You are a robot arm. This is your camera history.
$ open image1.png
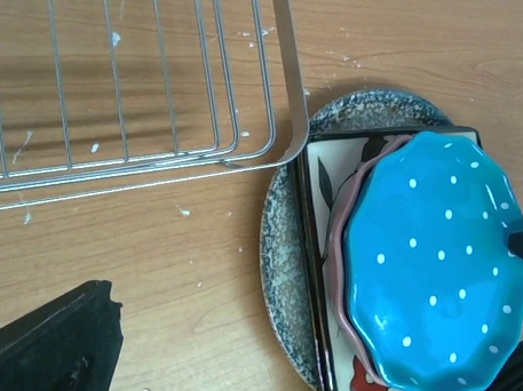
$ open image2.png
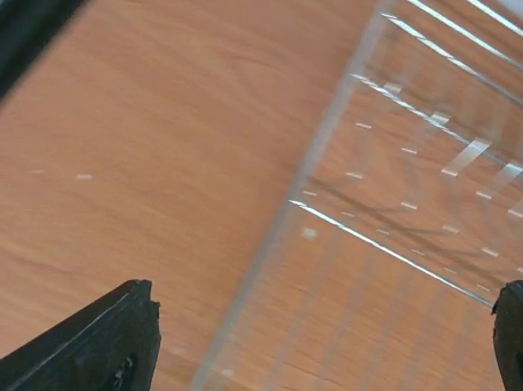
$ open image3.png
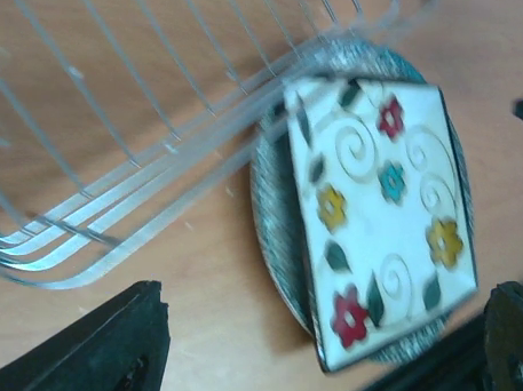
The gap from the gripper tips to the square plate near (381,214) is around 28.7 cm.
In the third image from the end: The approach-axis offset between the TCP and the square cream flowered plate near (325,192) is 21.2 cm.
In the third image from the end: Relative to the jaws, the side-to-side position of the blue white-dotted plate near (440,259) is 8.8 cm to the right.
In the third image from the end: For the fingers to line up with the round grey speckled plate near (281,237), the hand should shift 3.3 cm to the left.
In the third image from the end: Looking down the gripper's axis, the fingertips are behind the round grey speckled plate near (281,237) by 19.9 cm.
